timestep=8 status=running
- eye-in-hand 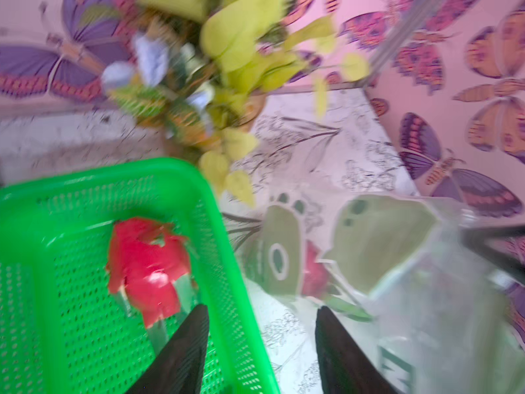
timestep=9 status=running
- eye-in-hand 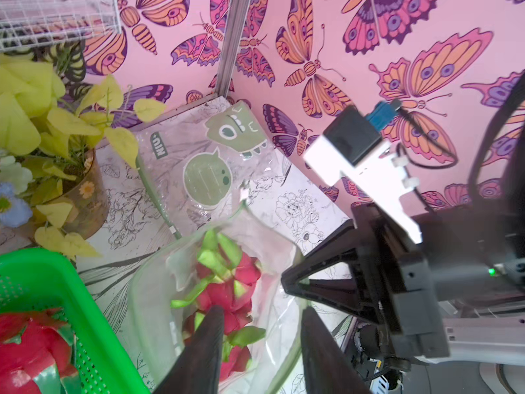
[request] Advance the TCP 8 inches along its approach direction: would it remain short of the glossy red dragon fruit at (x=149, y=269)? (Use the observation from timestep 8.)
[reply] No
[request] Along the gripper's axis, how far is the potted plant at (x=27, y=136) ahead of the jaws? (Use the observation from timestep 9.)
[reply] About 7.6 inches
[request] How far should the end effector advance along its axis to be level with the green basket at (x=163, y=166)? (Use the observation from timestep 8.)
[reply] About 8.8 inches
